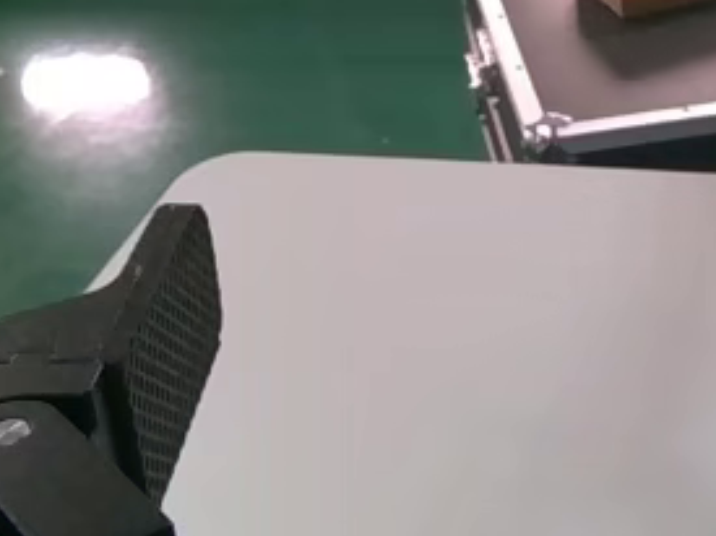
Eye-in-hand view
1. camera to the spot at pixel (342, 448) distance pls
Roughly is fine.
63cm
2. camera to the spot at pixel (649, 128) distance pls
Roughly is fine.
134cm
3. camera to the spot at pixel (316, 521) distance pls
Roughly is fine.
59cm
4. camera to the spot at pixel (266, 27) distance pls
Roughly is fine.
295cm
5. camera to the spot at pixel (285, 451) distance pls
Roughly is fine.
64cm
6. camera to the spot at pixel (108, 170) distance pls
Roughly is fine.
247cm
